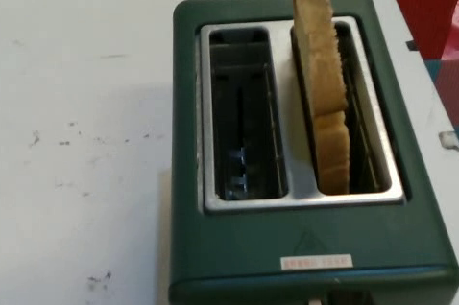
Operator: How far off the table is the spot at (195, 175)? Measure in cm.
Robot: 16.2
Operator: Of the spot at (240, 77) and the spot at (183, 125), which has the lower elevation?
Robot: spot at (240, 77)
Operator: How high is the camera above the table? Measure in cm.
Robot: 37.5
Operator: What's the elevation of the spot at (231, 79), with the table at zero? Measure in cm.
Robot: 12.5
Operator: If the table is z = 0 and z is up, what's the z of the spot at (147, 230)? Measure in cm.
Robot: 0.0
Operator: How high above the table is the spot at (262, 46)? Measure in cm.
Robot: 15.0
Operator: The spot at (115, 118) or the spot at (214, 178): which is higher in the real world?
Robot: spot at (214, 178)
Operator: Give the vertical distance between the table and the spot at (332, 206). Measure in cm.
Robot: 16.2
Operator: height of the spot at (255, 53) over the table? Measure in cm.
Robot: 14.4
